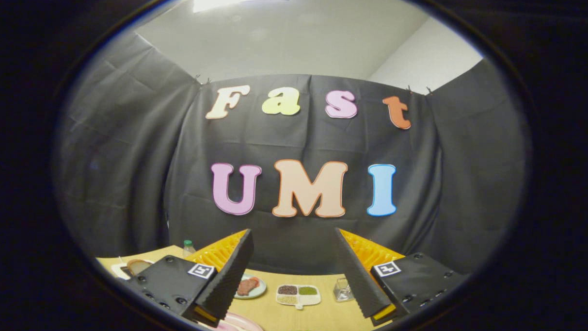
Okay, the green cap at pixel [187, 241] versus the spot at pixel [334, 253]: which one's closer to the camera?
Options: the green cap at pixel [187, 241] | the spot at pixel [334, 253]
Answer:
the green cap at pixel [187, 241]
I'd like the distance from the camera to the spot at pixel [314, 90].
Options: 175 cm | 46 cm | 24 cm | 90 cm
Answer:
90 cm
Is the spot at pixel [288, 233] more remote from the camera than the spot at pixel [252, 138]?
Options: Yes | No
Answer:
No
